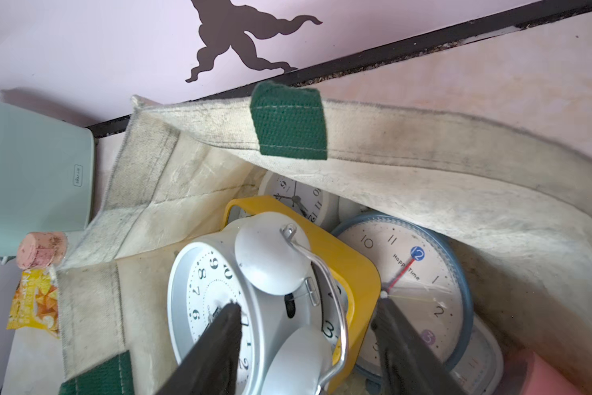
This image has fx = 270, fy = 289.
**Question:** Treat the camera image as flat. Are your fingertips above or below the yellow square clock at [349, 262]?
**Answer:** In the camera image, the fingertips are below the yellow square clock at [349, 262].

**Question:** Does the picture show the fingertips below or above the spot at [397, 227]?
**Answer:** The fingertips appear below the spot at [397, 227] in the picture.

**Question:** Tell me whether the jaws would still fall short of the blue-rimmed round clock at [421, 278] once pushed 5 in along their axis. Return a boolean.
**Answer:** false

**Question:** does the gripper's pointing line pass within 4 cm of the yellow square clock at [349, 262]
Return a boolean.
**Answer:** false

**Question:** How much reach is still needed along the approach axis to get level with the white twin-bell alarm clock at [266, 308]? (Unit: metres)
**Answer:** Roughly 0.044 m.

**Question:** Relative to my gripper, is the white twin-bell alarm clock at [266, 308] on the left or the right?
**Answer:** Going by the photo, left.

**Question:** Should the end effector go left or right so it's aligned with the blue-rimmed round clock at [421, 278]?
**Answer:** I'd say right.

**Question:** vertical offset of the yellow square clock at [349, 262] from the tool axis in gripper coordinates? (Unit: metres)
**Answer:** The TCP, moving up or down in the gripper frame to center on the yellow square clock at [349, 262], needs to go 0.069 m down.

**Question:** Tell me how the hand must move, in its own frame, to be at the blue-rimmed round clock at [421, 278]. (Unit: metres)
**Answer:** The fingertips will meet the blue-rimmed round clock at [421, 278] after a gripper-frame move of 0.089 m to the right, 0.084 m down and 0.093 m forward.

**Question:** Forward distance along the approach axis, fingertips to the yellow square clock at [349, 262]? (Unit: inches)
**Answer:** I'd say 3.7 in.

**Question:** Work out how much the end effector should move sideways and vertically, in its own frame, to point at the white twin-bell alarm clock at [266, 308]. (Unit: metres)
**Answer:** It's 0.026 m to the left and 0.054 m down in the gripper's frame.

